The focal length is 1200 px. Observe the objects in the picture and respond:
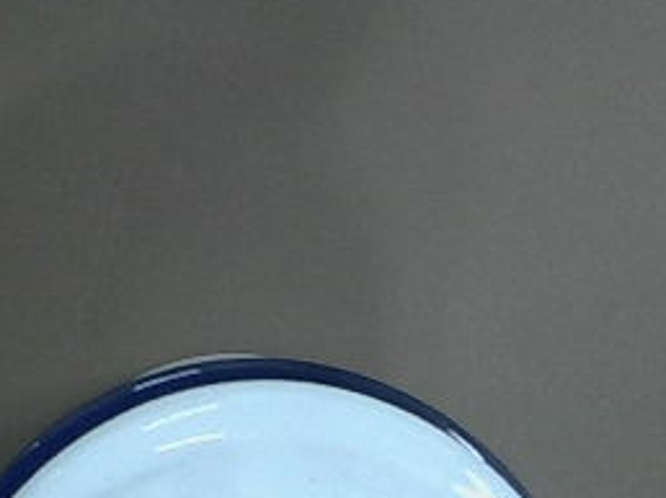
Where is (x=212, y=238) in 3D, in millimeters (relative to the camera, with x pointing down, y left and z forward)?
(-2, 29, 292)

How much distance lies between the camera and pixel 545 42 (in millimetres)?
303

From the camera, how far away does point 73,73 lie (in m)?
0.29

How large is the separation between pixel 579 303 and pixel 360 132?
6.8 centimetres

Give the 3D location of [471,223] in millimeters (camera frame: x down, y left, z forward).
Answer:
(-7, -34, 301)

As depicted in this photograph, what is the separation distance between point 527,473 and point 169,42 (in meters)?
0.14

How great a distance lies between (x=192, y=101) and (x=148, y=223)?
32mm

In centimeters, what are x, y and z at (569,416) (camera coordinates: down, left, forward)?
(4.0, -5.7, 30.4)

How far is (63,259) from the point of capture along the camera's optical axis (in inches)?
11.31

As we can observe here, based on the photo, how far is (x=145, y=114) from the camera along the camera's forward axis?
0.29 meters

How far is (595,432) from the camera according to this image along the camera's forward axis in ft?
1.00

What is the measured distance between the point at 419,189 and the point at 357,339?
40 mm

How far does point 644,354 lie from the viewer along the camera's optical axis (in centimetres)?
30.6

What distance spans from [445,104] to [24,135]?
10.4cm

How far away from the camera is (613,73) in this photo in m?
0.30

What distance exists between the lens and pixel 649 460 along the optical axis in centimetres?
30.6

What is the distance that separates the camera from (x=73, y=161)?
288mm

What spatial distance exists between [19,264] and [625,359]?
150 mm
